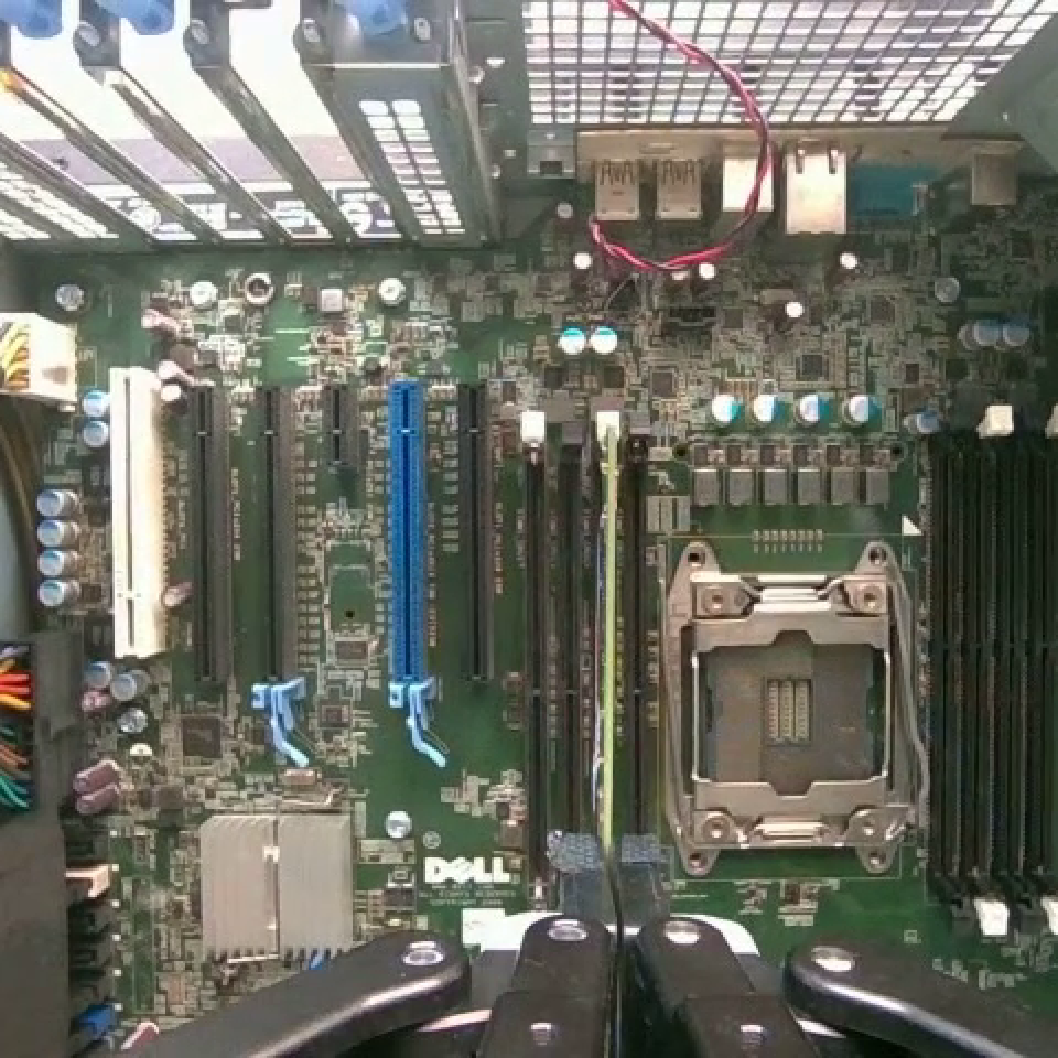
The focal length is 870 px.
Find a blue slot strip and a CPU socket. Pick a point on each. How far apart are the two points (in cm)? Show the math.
Blue slot strip: pixel (406, 541), depth ≈ 26.7 cm
CPU socket: pixel (783, 695), depth ≈ 27.1 cm
Gap in the image plane ≈ 12.6 cm
Depth gap = 27.1 - 26.7 = 0.4 cm
Total distance = √(gap in the image plane² + depth gap²) = √(12.6² + 0.4²) = 12.6 cm
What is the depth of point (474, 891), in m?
0.275
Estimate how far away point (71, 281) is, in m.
0.271
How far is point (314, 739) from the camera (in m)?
0.274
